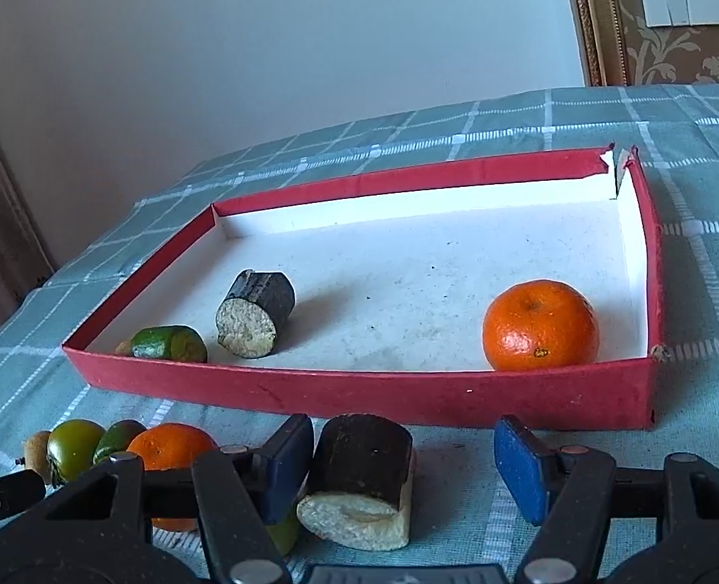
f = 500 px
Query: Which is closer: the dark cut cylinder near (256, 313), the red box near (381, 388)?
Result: red box
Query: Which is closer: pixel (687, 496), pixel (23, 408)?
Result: pixel (687, 496)
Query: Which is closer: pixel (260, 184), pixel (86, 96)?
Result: pixel (260, 184)
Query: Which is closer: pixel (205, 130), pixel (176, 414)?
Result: pixel (176, 414)
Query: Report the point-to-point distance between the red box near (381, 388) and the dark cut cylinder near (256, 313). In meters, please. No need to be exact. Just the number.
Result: 0.10
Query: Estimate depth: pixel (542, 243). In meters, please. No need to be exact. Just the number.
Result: 0.27
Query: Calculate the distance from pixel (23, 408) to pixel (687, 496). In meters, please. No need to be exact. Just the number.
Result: 0.39
